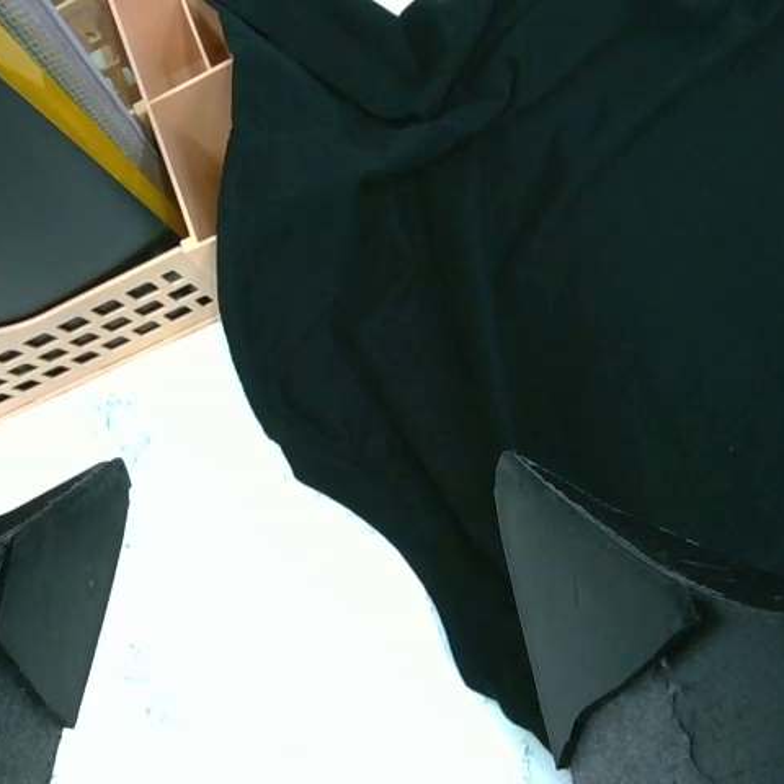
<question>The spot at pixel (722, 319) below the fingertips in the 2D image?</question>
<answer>nope</answer>
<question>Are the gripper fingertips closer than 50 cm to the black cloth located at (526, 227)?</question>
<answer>yep</answer>
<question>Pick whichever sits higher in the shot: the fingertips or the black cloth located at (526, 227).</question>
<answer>the black cloth located at (526, 227)</answer>
